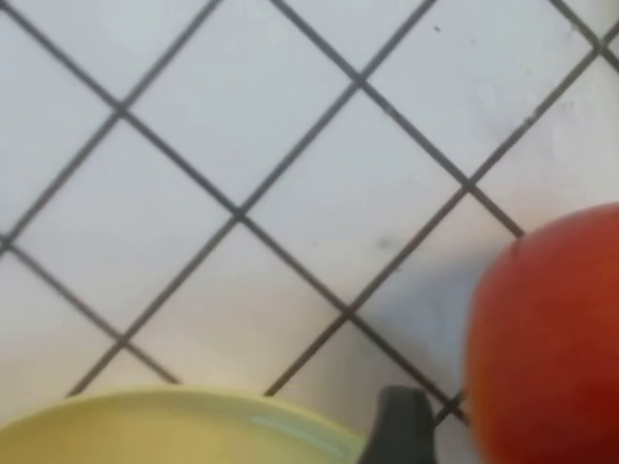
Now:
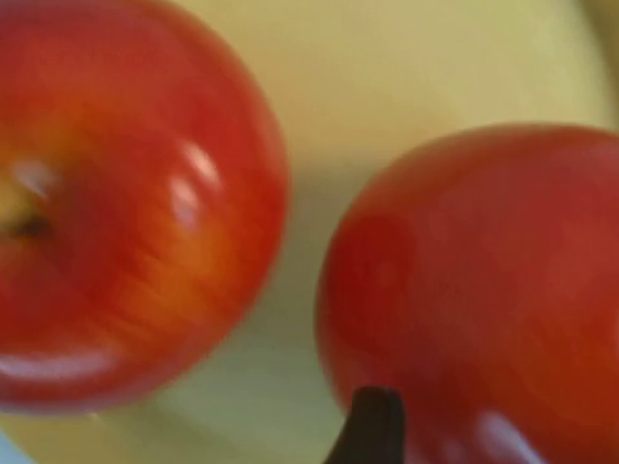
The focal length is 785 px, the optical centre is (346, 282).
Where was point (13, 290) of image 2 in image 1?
out of view
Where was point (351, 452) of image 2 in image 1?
on the gripper
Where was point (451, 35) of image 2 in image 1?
out of view
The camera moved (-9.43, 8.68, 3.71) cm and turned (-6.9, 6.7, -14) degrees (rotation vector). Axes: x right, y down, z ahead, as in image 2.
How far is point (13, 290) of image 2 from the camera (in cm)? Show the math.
Match in image 1: out of view, so can't triangulate
Estimated depth ≈ 12.9 cm
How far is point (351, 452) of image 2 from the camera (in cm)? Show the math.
Match in image 1: it moves with the camera, so can't triangulate
Estimated depth ≈ 9.4 cm
